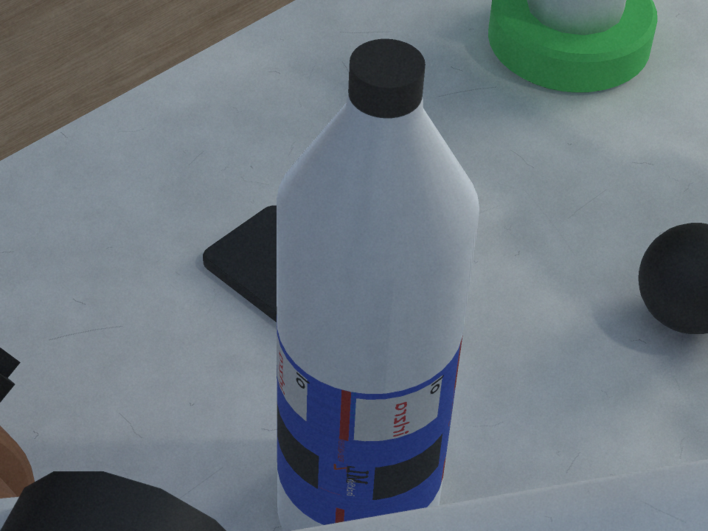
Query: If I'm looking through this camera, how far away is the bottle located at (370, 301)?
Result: 63.5 cm
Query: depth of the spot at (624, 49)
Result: 104.5 cm
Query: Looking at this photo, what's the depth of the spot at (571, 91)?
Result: 105.8 cm
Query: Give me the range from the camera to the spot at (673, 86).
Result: 107.3 cm
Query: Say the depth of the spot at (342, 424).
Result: 70.1 cm
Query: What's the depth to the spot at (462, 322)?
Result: 69.2 cm
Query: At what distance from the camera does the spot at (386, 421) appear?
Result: 69.8 cm
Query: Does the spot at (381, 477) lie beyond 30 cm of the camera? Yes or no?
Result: Yes
